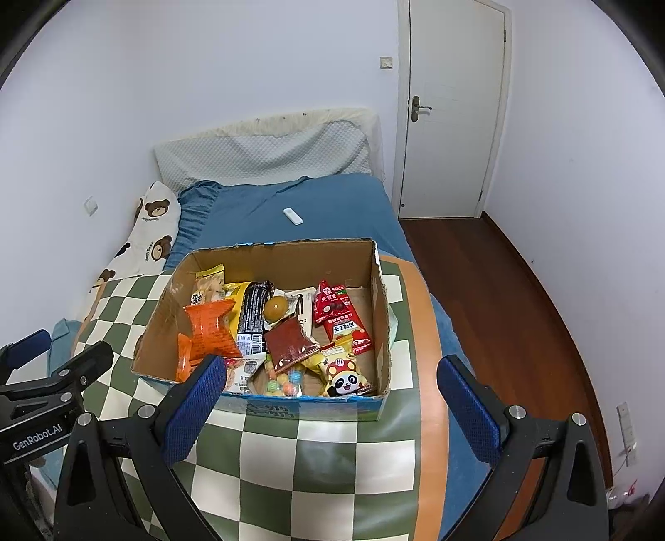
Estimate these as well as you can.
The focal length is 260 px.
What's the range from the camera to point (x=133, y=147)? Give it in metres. 1.098 m.
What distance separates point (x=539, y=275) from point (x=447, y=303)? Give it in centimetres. 85.4 cm.
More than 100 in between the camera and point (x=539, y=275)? No.
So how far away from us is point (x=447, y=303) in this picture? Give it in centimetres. 141.6 cm.
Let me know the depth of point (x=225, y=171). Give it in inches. 59.3 in.
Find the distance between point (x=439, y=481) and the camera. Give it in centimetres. 23.1 cm.
